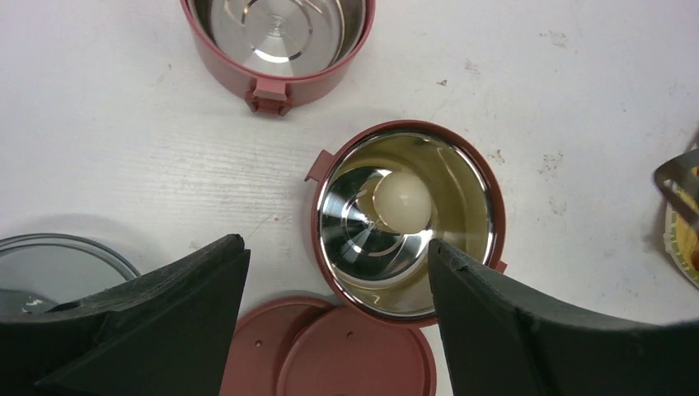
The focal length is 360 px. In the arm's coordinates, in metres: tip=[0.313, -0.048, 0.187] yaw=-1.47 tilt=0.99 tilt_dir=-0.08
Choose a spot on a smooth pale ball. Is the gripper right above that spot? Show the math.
Smooth pale ball: pixel (401, 193)
Going straight down, the gripper lands at: (292, 235)
Error right in the image ~ 0.087 m
Error up in the image ~ 0.036 m
Image right, in the arm's axes = (cos(yaw), sin(yaw)) = (cos(-1.47), sin(-1.47)) = (0.101, -0.995)
Image up, in the arm's axes = (-sin(yaw), cos(yaw)) = (0.995, 0.101)
Move = error right * image right + error up * image up = 0.087 * (0.101, -0.995) + 0.036 * (0.995, 0.101) = (0.045, -0.083) m
Goal = tip + move = (0.313, -0.048) + (0.045, -0.083) = (0.358, -0.131) m
Length of the move = sqrt(0.045**2 + (-0.083)**2) = 0.094 m
Lined up (within 0.02 m)? 0.094 >= 0.02, so no
